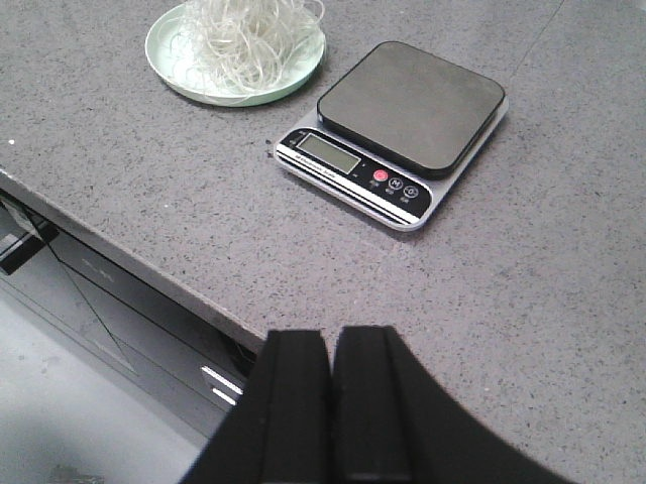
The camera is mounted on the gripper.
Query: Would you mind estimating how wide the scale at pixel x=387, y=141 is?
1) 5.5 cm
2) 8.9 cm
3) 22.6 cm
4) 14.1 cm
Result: 4
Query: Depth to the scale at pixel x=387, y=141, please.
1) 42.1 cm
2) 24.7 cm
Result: 1
